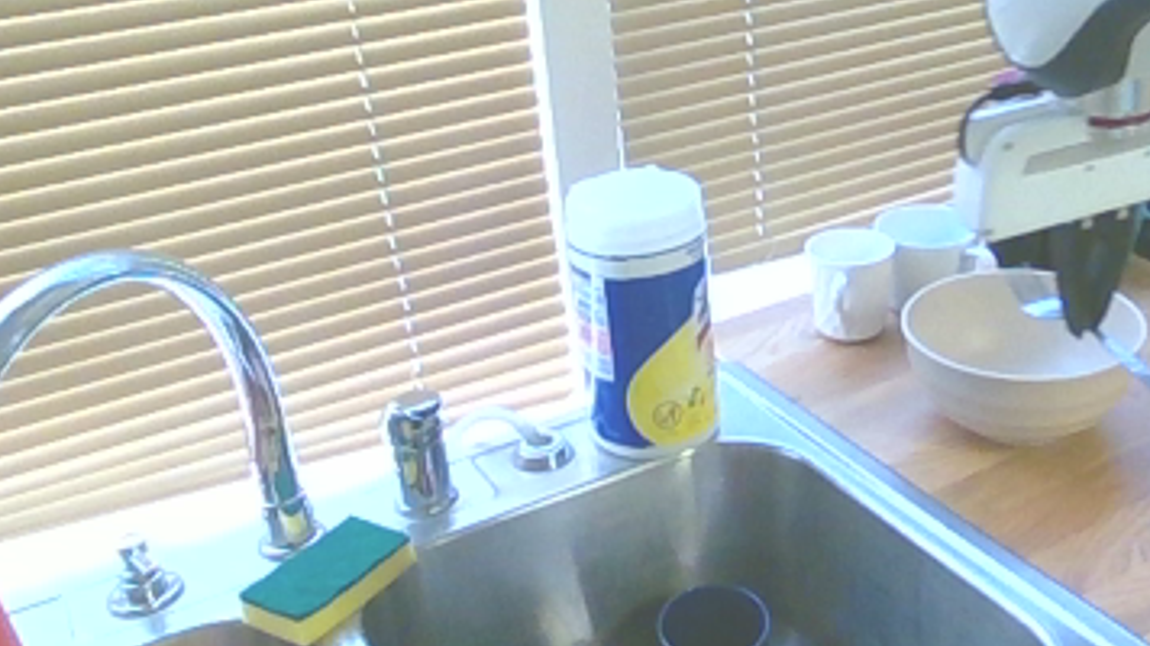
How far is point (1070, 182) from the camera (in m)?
0.794
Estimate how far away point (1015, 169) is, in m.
0.775
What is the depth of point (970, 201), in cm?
78.5
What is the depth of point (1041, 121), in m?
0.767
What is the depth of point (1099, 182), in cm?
80.3
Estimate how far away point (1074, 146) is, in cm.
78.6
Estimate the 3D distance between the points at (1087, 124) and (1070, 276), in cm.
12.1
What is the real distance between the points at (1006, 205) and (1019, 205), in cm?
1.0
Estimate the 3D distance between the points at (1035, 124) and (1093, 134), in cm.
4.5
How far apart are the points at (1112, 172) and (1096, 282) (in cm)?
8.4
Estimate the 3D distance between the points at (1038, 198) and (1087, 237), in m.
0.061
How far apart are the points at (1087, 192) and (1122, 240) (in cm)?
6.0
